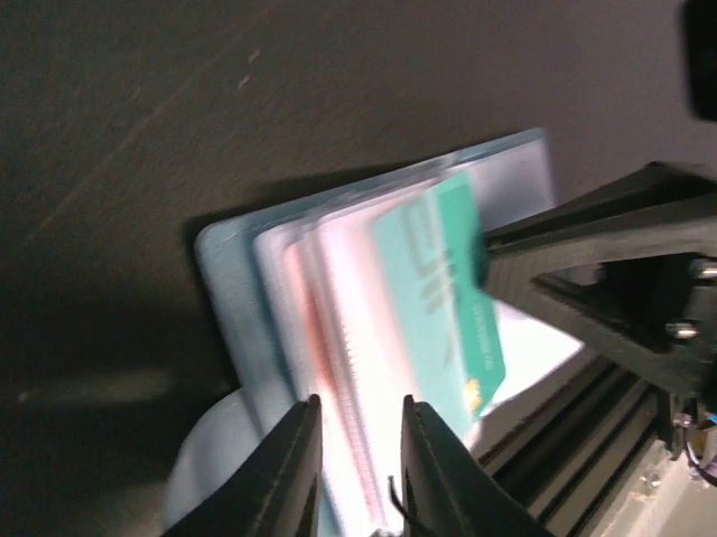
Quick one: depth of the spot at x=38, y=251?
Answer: Approximately 0.084 meters.
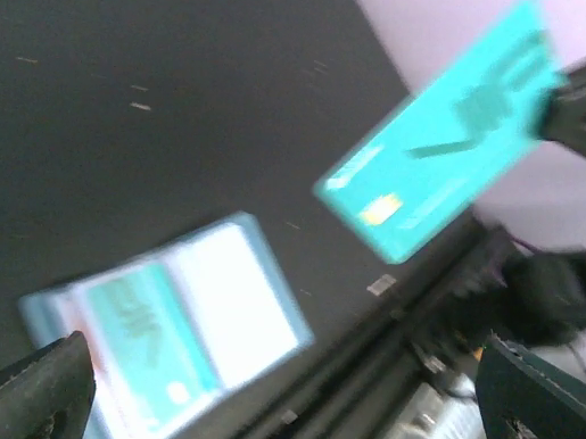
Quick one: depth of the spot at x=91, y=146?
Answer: Approximately 0.293 meters.
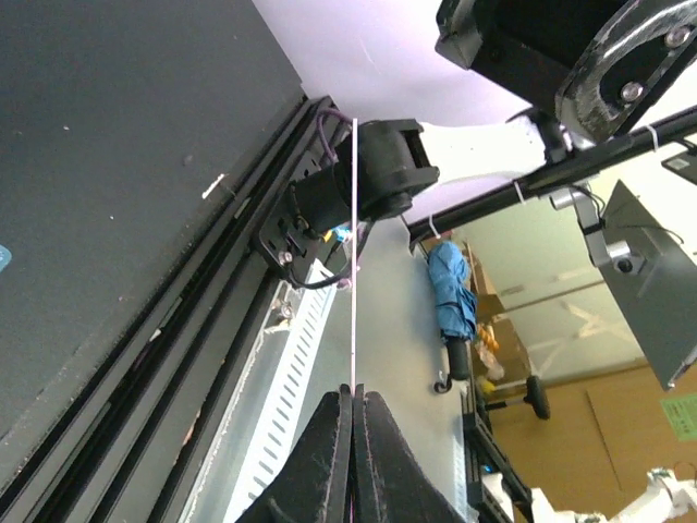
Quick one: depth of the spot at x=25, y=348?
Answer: Approximately 0.203 meters.
